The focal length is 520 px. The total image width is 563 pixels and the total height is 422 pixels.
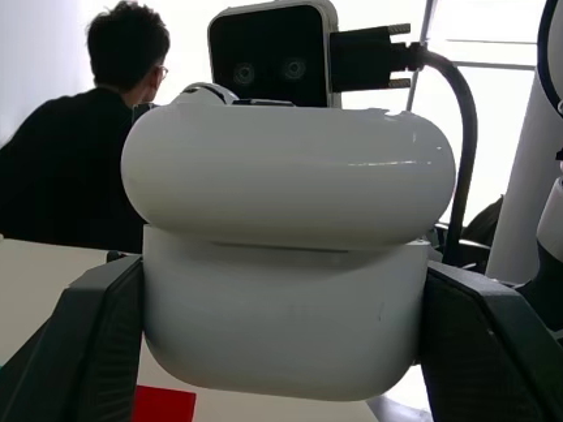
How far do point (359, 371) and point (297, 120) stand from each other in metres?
0.04

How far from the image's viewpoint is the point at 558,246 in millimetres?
352

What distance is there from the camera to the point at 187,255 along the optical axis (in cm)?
8.8

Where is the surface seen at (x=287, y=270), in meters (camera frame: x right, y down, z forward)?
(0.001, 0.010, 0.087)

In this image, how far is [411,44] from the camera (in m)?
0.20

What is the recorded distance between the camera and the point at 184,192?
0.262 feet

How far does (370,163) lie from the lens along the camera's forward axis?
78 mm

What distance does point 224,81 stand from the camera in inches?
8.56

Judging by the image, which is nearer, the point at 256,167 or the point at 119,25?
the point at 256,167

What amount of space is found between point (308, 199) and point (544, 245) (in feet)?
1.11

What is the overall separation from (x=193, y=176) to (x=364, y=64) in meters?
0.15

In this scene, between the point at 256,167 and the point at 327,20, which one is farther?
the point at 327,20

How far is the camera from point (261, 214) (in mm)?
80

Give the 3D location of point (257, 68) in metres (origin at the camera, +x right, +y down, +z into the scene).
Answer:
(-0.010, -0.057, 0.210)

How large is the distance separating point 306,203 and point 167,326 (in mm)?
34

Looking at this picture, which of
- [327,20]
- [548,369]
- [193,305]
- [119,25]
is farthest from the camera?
[119,25]

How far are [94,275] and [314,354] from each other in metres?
0.04

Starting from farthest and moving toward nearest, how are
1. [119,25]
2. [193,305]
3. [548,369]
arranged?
[119,25]
[193,305]
[548,369]

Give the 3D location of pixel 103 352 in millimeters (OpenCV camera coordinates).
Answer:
(-24, 19, 67)

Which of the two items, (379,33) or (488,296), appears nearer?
(488,296)

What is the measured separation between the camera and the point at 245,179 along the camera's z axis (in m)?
0.08

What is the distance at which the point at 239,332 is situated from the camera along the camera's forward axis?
0.09m
